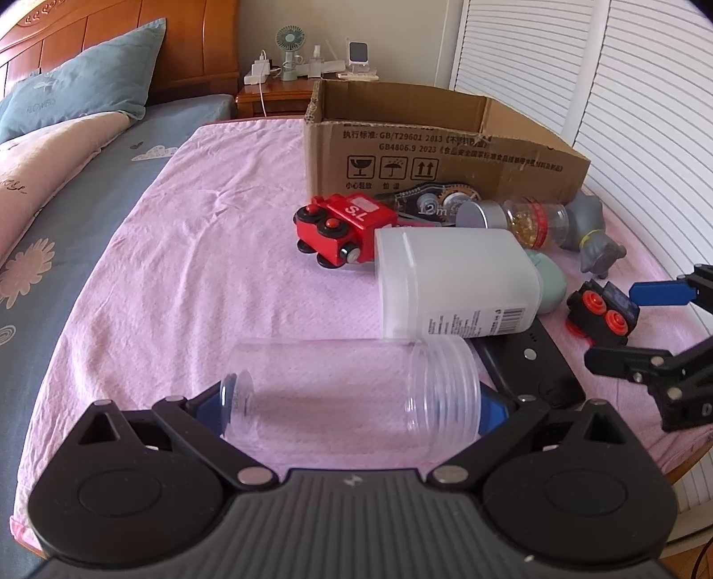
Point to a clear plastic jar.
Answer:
[351,392]

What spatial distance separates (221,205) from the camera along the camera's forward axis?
264mm

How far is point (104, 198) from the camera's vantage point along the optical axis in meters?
0.429

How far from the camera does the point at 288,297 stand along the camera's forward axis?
0.197 meters

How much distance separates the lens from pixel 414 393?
4.62 inches

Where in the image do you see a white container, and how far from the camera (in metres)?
[450,285], 0.149 metres

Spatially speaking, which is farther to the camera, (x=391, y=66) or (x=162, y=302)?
(x=391, y=66)

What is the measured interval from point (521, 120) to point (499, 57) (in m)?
0.763

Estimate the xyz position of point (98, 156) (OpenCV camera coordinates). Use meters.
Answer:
(-0.597, -0.315, 0.554)

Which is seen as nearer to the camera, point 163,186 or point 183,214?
point 183,214

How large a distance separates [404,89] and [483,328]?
1.239 feet

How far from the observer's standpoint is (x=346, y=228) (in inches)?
7.50

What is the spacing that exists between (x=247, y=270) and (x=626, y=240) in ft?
1.285

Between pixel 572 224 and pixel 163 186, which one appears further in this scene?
pixel 163 186

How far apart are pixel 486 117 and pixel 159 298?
47.2 centimetres

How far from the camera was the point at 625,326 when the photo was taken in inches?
6.38

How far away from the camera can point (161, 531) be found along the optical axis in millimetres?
38

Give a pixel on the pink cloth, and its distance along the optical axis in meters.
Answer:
(200, 276), 0.205 meters

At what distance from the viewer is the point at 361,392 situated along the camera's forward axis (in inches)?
4.54

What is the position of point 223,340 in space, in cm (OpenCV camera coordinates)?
(-7.3, 2.8, 17.2)
